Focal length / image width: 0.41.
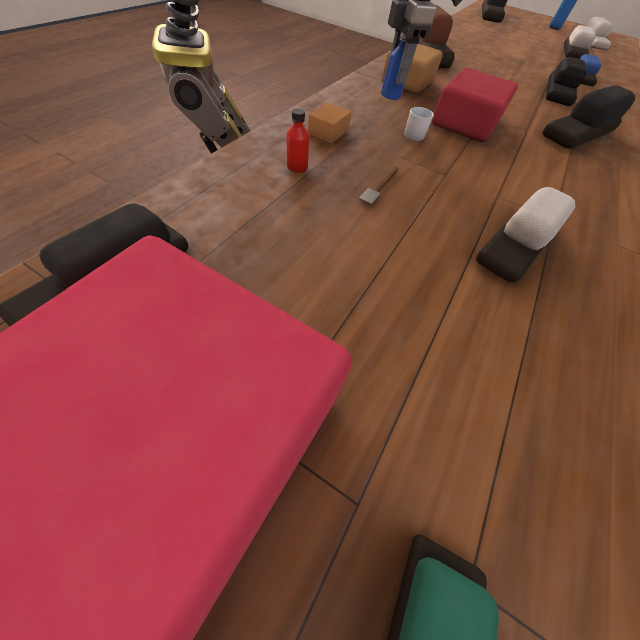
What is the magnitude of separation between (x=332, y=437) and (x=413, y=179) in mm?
651

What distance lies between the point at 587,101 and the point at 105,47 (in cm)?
432.1

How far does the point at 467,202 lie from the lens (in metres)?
0.677

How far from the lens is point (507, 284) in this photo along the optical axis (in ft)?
1.792

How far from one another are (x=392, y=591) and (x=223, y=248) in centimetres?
54.9

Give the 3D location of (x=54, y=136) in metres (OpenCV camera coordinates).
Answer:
(-1.935, -1.337, 2.040)

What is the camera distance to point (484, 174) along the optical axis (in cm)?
75.1

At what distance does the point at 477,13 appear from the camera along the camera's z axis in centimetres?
172.2

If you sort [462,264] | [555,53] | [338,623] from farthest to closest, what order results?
1. [555,53]
2. [462,264]
3. [338,623]

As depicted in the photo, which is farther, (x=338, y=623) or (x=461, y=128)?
(x=461, y=128)

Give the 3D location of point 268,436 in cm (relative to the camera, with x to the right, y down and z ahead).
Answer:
(-4.0, 9.1, 21.8)

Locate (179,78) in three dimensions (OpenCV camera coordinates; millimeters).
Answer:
(-434, -747, 865)

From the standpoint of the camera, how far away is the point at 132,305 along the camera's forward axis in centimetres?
26.8

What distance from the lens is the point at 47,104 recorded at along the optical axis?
2.260 meters

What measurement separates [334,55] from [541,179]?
3917 millimetres

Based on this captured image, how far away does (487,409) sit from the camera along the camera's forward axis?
0.411m

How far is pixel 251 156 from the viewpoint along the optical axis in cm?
69.8

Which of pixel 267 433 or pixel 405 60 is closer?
pixel 267 433

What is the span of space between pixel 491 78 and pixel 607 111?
349 mm

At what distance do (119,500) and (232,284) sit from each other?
195 mm

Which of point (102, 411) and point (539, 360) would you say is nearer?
point (102, 411)

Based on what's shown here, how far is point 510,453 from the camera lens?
1.251ft

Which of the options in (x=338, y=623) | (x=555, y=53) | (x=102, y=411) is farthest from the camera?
(x=555, y=53)
